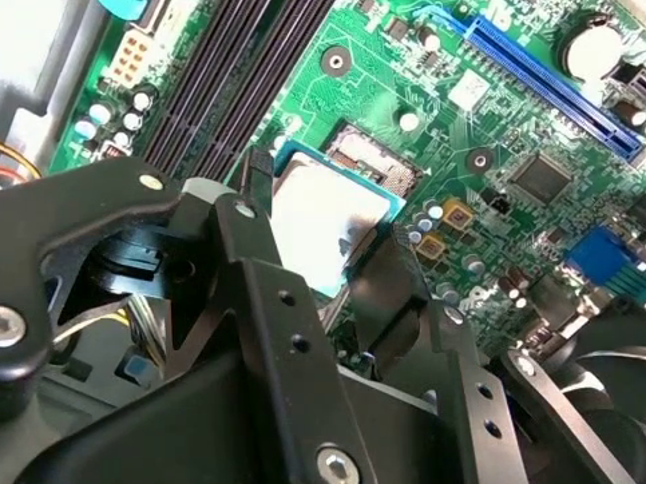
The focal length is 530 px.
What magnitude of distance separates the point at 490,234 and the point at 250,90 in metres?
0.13

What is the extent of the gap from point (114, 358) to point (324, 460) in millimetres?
255

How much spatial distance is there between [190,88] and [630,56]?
0.562 ft

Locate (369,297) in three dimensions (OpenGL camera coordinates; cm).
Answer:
(1.3, -1.5, -14.4)

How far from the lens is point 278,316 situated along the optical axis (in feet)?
0.27

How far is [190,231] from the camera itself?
0.11 m

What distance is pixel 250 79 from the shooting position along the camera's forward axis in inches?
8.09

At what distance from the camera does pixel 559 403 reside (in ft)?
0.38

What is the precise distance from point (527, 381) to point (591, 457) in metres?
0.02

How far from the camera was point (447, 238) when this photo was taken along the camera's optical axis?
0.821 ft

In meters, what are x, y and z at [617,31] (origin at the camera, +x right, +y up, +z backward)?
(0.109, 0.078, -0.204)

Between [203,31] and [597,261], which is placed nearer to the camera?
[203,31]

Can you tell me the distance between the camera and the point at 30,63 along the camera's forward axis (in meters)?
0.22

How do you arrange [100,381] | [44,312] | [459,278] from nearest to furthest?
[44,312] → [459,278] → [100,381]

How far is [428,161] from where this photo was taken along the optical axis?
231mm

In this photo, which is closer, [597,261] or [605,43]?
[605,43]

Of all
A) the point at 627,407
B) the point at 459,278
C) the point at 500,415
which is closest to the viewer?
the point at 500,415

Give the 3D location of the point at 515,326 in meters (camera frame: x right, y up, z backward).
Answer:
(0.099, -0.044, -0.276)

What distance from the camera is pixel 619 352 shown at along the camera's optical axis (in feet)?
0.67

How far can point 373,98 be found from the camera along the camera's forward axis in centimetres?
21.7

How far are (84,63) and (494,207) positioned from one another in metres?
0.18

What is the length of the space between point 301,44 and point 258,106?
28 mm

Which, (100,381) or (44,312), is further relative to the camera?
(100,381)
